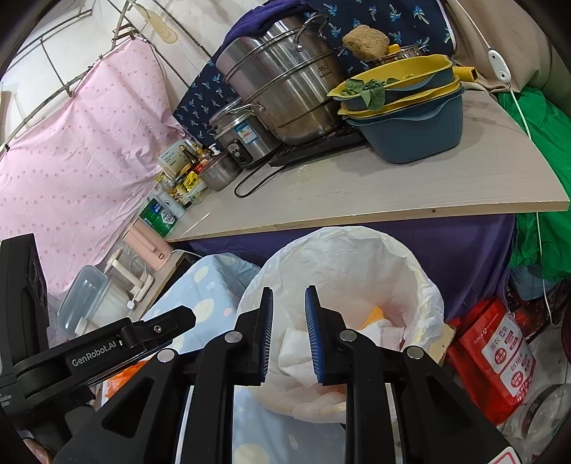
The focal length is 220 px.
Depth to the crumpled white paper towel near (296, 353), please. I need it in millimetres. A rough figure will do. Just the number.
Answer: 304
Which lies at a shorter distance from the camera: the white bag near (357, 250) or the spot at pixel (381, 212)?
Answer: spot at pixel (381, 212)
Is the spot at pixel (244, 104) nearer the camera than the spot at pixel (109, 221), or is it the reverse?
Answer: spot at pixel (244, 104)
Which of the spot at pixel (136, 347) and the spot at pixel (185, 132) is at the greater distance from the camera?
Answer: spot at pixel (185, 132)
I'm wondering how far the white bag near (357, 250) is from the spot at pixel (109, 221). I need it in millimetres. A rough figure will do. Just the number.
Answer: 1178
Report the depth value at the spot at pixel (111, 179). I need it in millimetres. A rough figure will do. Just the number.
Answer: 862
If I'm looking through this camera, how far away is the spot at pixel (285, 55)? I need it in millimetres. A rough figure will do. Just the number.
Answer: 337
